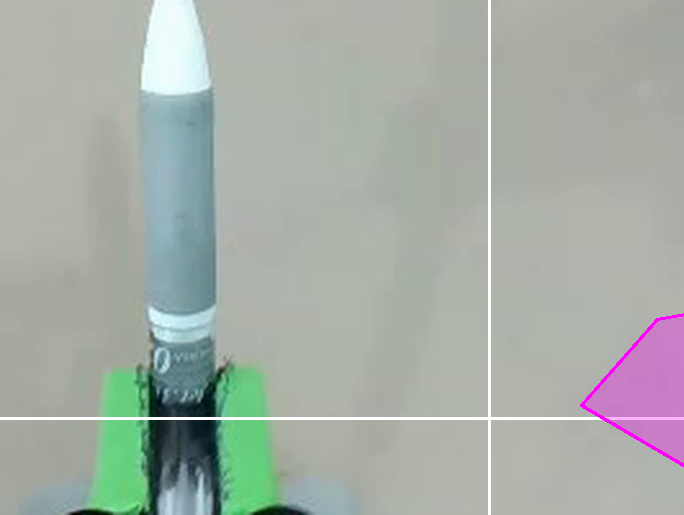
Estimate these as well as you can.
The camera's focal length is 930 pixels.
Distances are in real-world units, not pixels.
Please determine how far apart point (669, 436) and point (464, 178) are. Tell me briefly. Estimated: 9.8cm.
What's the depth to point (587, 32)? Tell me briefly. 25.3cm from the camera.
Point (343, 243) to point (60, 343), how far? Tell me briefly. Looks like 7.8cm.
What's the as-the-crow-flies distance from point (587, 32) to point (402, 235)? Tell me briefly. I'd say 7.9cm.
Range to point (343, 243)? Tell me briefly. I'd say 24.4cm.
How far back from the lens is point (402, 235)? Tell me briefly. 24.7cm, roughly.
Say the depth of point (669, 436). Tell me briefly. About 26.1cm from the camera.
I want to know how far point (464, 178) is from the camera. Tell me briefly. Point (464, 178) sits about 24.9cm away.
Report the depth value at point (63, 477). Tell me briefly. The camera is 23.4cm from point (63, 477).
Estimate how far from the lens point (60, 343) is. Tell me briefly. About 23.3cm.
